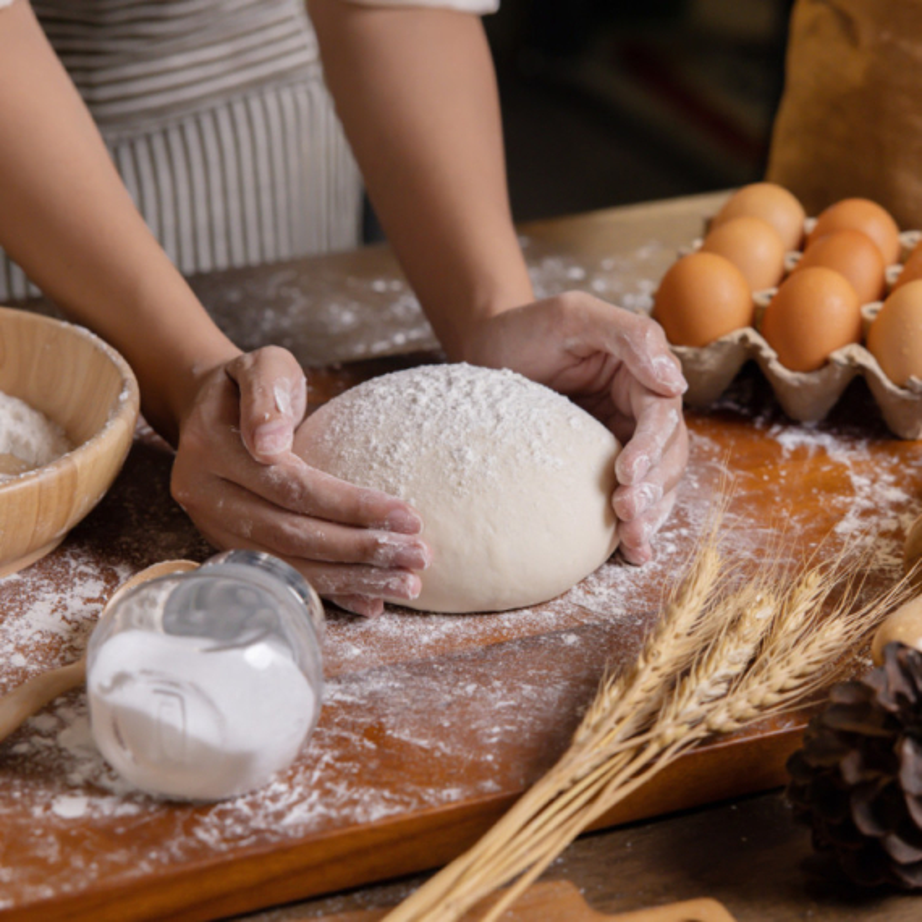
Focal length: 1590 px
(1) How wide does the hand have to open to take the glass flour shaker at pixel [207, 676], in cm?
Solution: approx. 8.7 centimeters
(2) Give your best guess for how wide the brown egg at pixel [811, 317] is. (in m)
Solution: approx. 0.046 meters
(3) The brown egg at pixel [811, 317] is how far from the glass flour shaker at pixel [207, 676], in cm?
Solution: approx. 40.9 centimeters
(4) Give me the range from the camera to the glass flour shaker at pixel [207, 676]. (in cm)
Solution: approx. 56.6 centimeters
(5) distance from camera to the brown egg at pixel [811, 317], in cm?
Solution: approx. 82.9 centimeters
